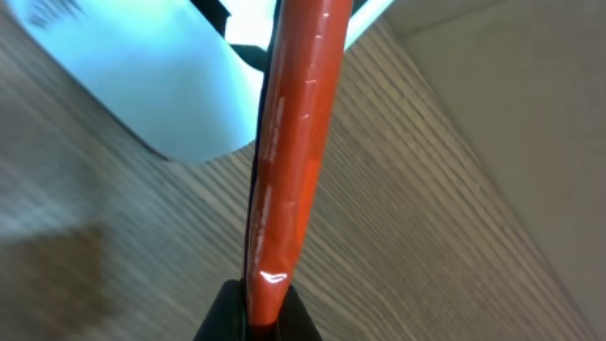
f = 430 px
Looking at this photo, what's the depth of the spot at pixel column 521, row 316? 33.1 centimeters
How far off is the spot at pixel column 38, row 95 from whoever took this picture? 14.6 centimeters
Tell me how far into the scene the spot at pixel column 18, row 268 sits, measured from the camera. 14.1 centimeters
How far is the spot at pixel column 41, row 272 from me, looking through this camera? 14.5 centimeters
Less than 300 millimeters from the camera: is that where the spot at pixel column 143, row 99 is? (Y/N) Y
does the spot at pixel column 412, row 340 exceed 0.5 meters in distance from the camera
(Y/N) N
